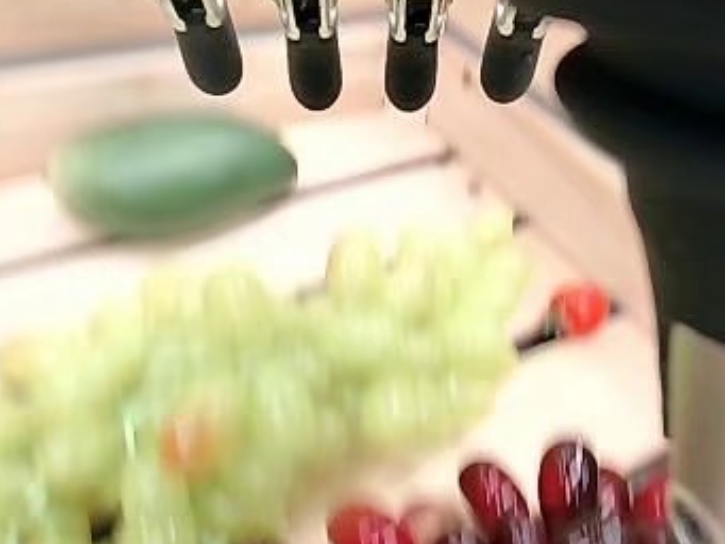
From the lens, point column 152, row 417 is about 8.5 in away.
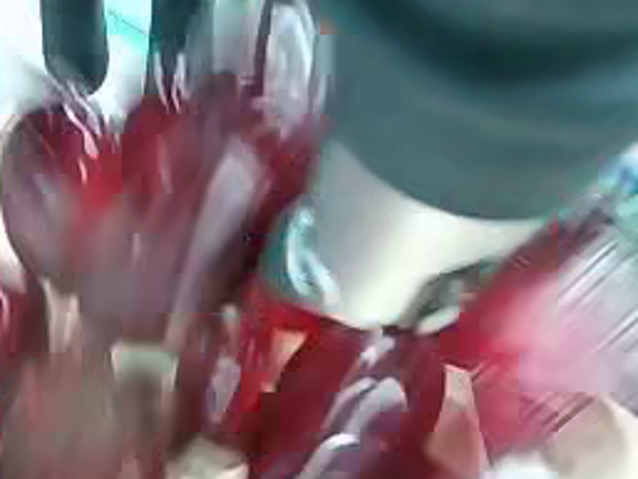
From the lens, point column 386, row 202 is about 3.8 in away.
